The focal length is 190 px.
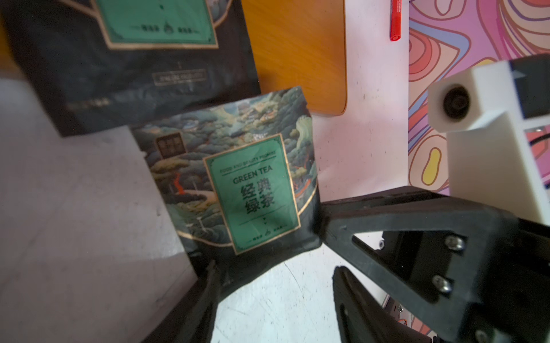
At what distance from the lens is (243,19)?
0.091 metres

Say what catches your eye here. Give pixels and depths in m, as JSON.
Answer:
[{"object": "standing green bag", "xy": [252, 192], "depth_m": 0.094}]

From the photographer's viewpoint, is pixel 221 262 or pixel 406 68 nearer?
pixel 221 262

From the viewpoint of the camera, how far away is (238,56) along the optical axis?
8.9 cm

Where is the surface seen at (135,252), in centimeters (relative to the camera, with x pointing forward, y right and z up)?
(7.3, -5.4, -3.0)

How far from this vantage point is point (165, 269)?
0.267 ft

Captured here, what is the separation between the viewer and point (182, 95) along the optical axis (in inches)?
2.87

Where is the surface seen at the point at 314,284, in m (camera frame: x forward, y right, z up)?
(0.169, 0.033, -0.095)

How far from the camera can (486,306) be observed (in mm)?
94

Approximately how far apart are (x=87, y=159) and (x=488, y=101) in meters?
0.180

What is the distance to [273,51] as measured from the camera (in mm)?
112

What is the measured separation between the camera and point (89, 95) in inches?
2.11

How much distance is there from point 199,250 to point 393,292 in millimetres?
102

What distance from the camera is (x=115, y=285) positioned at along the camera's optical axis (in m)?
0.069

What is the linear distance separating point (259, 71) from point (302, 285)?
15.0 centimetres

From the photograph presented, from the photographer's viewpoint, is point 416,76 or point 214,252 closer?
point 214,252

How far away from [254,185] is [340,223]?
0.051 metres

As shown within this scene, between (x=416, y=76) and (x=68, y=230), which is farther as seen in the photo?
(x=416, y=76)
